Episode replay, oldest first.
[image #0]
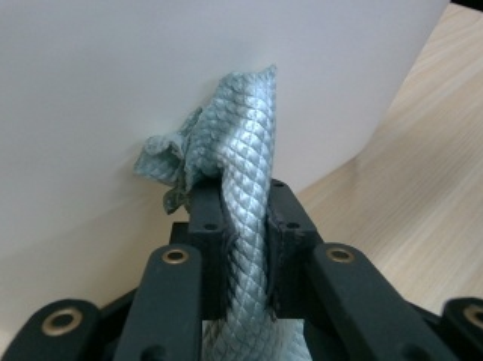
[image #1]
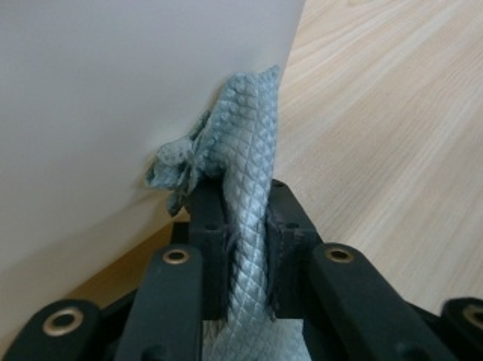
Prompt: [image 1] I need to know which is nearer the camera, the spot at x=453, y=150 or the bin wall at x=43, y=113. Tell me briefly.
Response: The bin wall at x=43, y=113, I think.

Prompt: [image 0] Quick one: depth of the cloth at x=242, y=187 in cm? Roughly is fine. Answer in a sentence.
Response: The camera is 9 cm from the cloth at x=242, y=187.

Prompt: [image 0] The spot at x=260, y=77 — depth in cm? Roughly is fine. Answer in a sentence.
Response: Its depth is about 9 cm.

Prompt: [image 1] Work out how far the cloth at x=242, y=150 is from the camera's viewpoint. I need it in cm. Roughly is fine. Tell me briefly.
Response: About 9 cm from the camera.

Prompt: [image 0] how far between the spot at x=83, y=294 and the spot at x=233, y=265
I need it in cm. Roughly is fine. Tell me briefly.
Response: 8 cm

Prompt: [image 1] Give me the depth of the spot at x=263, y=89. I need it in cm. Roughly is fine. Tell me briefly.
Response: Approximately 9 cm.

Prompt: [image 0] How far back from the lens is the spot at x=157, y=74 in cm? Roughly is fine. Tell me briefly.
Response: Estimated at 7 cm.

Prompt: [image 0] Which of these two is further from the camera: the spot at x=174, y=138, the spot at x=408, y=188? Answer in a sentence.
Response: My answer is the spot at x=408, y=188.

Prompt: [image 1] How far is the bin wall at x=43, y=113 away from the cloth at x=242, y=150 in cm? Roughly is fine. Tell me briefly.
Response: Around 5 cm.

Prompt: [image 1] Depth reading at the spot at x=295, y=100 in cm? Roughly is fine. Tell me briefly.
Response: Roughly 20 cm.

